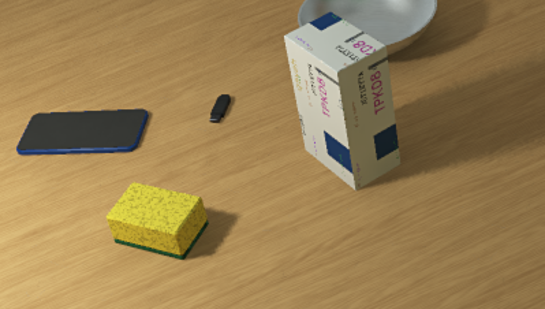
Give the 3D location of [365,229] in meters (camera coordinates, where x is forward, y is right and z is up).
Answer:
(1.096, 0.094, -0.076)

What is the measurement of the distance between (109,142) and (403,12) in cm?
41.3

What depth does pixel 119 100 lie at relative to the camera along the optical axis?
1.339 m

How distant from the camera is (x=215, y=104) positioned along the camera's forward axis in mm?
1286

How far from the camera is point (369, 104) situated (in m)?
1.088

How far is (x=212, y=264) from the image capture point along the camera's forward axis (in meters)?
1.091

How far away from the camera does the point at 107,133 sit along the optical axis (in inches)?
50.26

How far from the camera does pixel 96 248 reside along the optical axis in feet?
3.731

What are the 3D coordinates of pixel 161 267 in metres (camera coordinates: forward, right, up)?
(1.100, -0.115, -0.117)

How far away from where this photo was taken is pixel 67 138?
1.281 meters

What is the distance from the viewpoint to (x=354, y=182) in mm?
1133

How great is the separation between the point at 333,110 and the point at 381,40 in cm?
27.8
